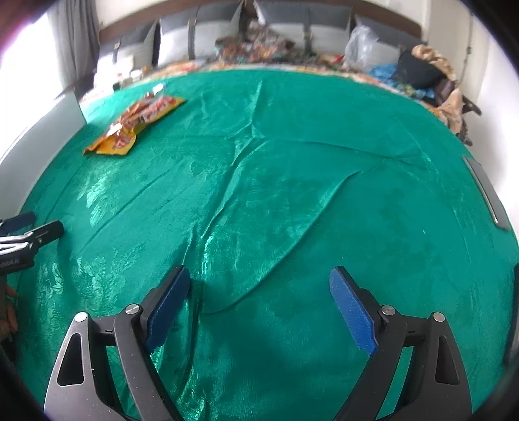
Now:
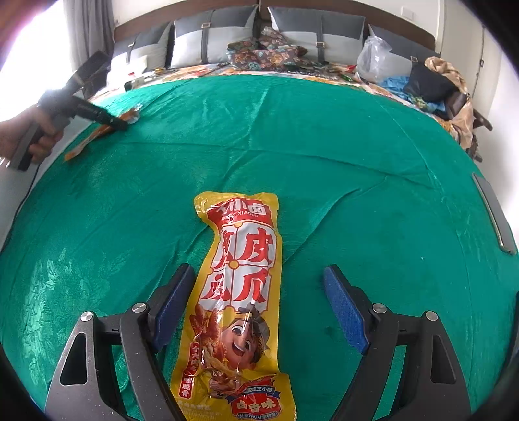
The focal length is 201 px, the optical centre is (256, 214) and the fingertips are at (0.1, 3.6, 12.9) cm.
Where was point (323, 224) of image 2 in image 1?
[332, 203]
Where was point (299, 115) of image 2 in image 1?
[294, 104]
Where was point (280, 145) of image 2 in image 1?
[282, 133]
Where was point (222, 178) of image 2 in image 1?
[231, 166]
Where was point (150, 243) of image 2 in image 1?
[164, 232]
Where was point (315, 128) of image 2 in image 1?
[311, 116]
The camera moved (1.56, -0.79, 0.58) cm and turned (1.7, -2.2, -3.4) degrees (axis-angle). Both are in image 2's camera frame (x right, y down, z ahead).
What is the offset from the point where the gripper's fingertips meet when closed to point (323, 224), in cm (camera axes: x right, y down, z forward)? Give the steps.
In image 1: (332, 203)
Lens distortion: small
Corrected for the turn = (332, 203) rotated by (-1.7, 2.2, 3.4) degrees = (341, 214)
Shift in x = 341 - 323 = 18 px
Pixels from centre = 341 - 256 = 85 px
Depth = (focal length · move right - pixels from centre · move ahead) / shift = (201 · 1.56 - 85 · 0.58) / 18 = (313.56 - 49.3) / 18 = 264.26 / 18 = 14.7 cm
Right of the camera ≈ 5.1 cm
Down from the camera ≈ 0.8 cm
Offset = (right, down, depth) - fingertips = (5.1, 0.8, 14.7) - (0.1, 3.6, 12.9) = (5.0, -2.8, 1.8) cm
Between the fingers? no
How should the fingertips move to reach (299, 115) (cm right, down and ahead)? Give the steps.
In image 1: (294, 104)
Lens distortion: too large to triangulate
Estimated depth ≈ 25.5 cm
Right of the camera ≈ 6.1 cm
Down from the camera ≈ -14.1 cm
Offset = (right, down, depth) - fingertips = (6.1, -14.1, 25.5) - (0.1, 3.6, 12.9) = (6.0, -17.7, 12.6) cm
Between the fingers? no
